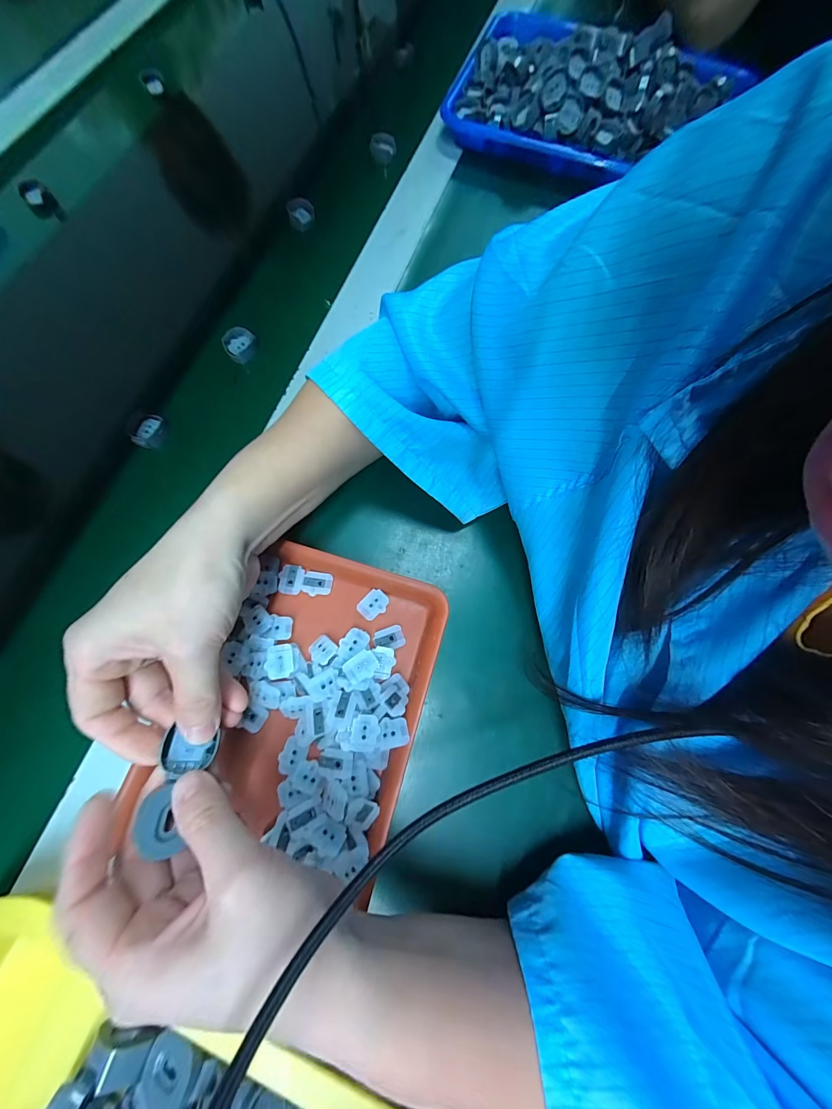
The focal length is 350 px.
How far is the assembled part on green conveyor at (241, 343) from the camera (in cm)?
32.8
